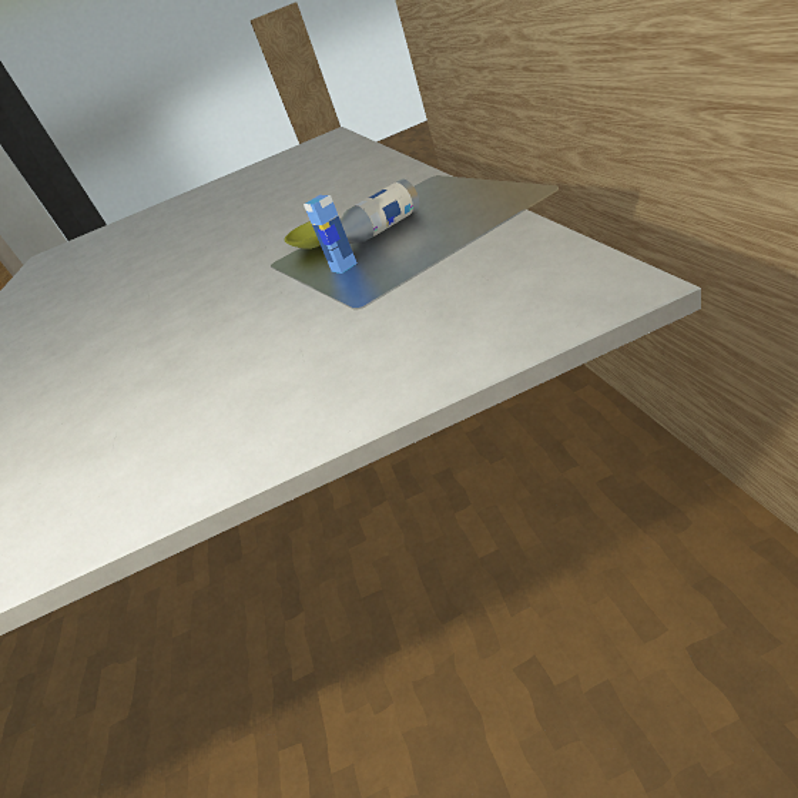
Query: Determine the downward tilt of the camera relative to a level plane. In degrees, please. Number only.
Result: 35
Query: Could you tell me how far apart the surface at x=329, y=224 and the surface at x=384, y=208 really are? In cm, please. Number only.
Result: 13
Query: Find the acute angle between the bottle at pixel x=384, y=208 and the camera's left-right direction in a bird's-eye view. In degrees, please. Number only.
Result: 38
